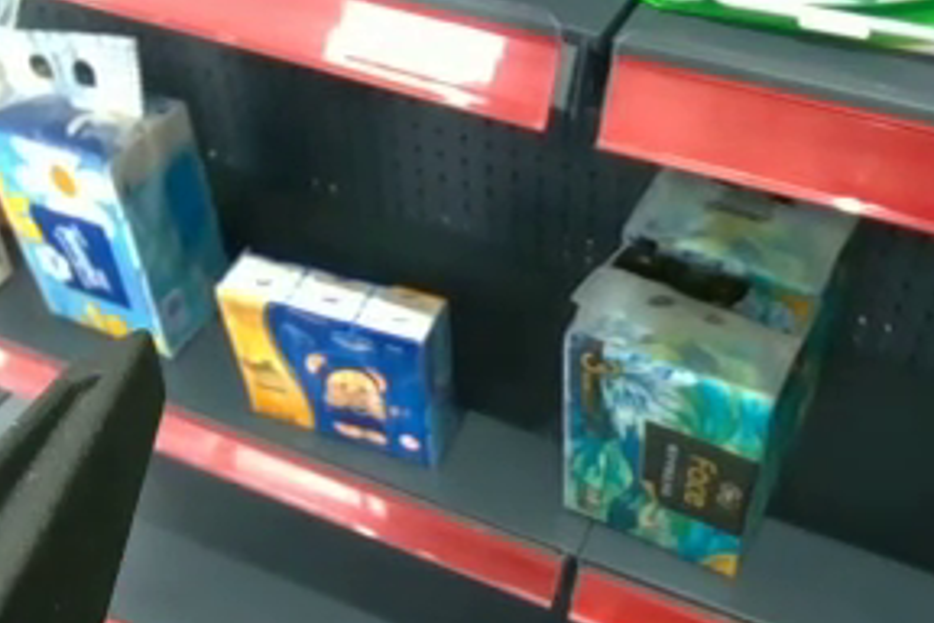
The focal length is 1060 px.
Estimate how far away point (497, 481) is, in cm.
77.8
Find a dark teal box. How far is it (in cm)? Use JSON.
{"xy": [708, 378], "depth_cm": 60.0}
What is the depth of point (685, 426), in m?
0.635
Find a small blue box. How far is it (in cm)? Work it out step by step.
Pixel: (335, 345)
Edge pixels: (224, 333), (448, 385)
Size in pixels = √((448 - 224)² + (385 - 333)²) = 230 px
True size ≈ 16.3 cm
Depth = focal length · true size / size in pixels = 1060 · 16.3 / 230 = 75.1 cm
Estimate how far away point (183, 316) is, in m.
0.849
